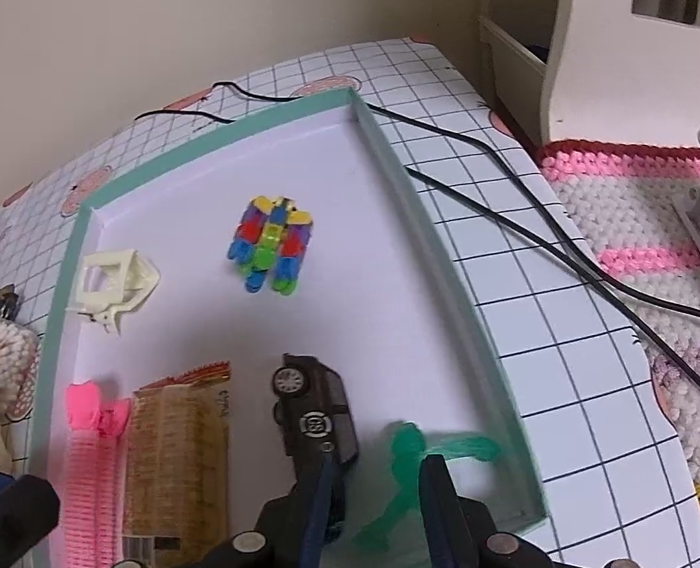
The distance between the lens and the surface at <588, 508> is 4.9 inches.
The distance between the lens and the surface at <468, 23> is 17.1 inches.
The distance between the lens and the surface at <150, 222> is 11.1 inches.
